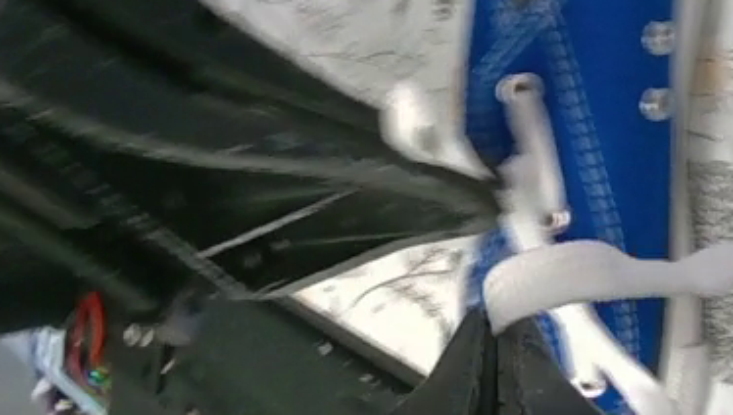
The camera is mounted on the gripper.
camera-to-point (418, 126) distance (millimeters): 211
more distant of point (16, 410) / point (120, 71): point (16, 410)
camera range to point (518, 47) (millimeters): 220
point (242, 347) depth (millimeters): 418
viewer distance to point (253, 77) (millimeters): 208
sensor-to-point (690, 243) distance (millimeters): 250
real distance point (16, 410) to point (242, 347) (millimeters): 261
